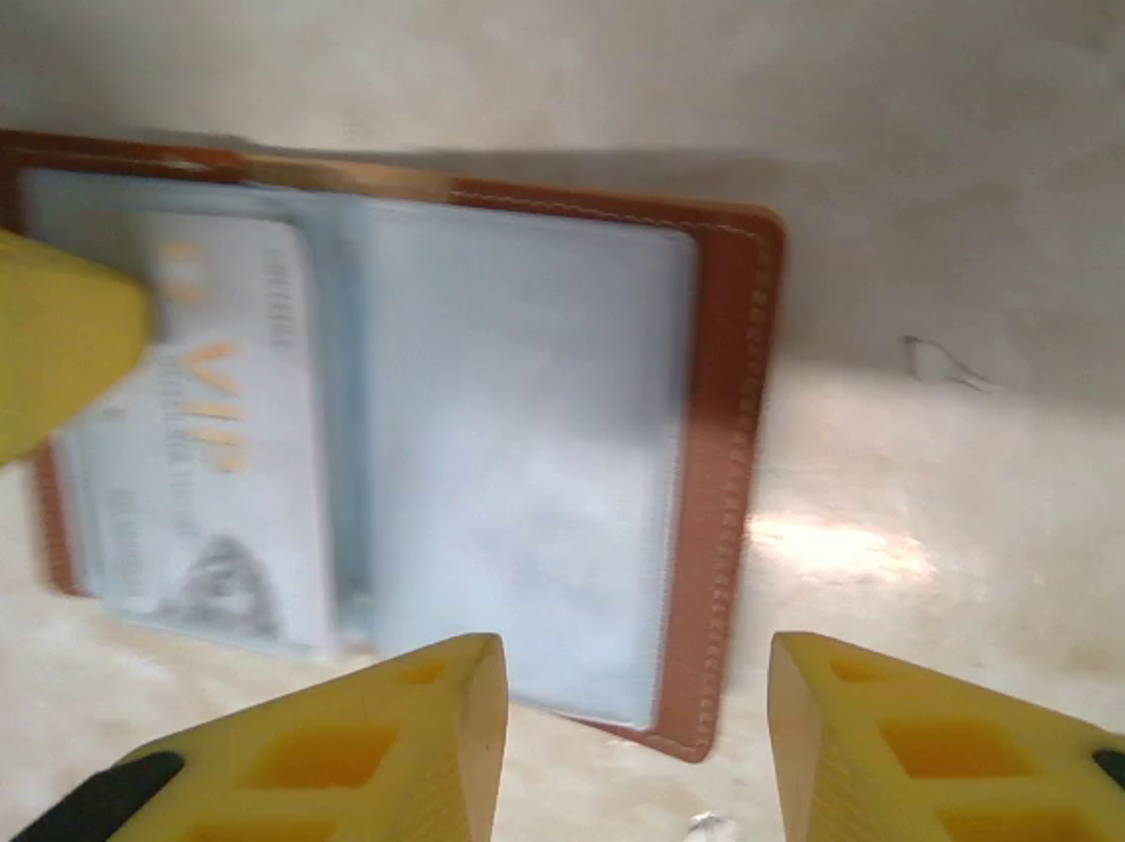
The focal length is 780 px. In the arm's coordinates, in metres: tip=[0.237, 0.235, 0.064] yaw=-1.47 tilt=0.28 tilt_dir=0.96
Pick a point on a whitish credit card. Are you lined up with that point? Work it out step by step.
Whitish credit card: at (194, 461)
Where the gripper would land: (688, 518)
Offset right in the picture: about -0.099 m
Offset up in the picture: about 0.002 m
Picture right, in the arm's axes = (cos(yaw), sin(yaw)) = (cos(-1.47), sin(-1.47)) = (0.101, -0.995)
Picture up, in the arm's axes = (-sin(yaw), cos(yaw)) = (0.995, 0.101)
Move = offset right * picture right + offset up * picture up = -0.099 * (0.101, -0.995) + 0.002 * (0.995, 0.101) = (-0.008, 0.099) m
New position = tip + move = (0.237, 0.235) + (-0.008, 0.099) = (0.229, 0.334) m
Distance to move = sqrt((-0.008)^2 + 0.099^2) = 0.099 m
Lined up (within 0.02 m)? 0.099 >= 0.02, so no
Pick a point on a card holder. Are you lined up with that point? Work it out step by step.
Card holder: at (542, 358)
Where the gripper would land: (688, 518)
Offset right in the picture: about -0.025 m
Offset up in the picture: about 0.027 m
Picture right, in the arm's axes = (cos(yaw), sin(yaw)) = (cos(-1.47), sin(-1.47)) = (0.101, -0.995)
Picture up, in the arm's axes = (-sin(yaw), cos(yaw)) = (0.995, 0.101)
Move = offset right * picture right + offset up * picture up = -0.025 * (0.101, -0.995) + 0.027 * (0.995, 0.101) = (0.024, 0.028) m
New position = tip + move = (0.237, 0.235) + (0.024, 0.028) = (0.261, 0.263) m
Distance to move = sqrt(0.024^2 + 0.028^2) = 0.037 m
Lined up (within 0.02 m)? 0.037 >= 0.02, so no
